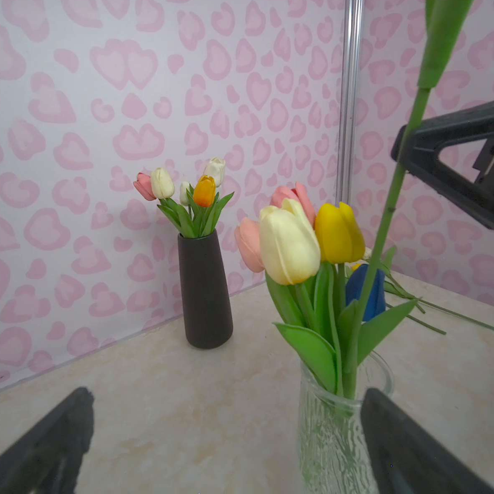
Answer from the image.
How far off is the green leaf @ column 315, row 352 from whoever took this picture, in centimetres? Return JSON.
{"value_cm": 17.9}

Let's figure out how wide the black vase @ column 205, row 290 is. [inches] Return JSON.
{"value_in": 3.3}

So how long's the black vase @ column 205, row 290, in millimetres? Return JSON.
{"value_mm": 205}

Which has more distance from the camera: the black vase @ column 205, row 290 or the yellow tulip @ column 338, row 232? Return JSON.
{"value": "black vase"}

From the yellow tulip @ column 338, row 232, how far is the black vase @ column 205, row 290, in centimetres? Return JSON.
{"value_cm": 33.6}

